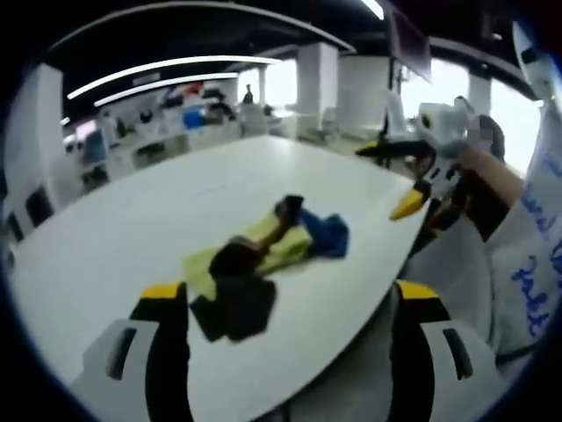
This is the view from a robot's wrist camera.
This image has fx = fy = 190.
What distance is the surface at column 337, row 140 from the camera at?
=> It's 412.6 cm away.
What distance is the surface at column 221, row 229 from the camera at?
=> It's 42.1 cm away.
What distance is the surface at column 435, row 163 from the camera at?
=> It's 20.0 cm away.
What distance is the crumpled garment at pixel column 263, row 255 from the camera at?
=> It's 32.4 cm away.
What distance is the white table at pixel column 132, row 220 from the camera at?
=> It's 43.3 cm away.
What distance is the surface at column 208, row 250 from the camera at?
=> It's 35.8 cm away.
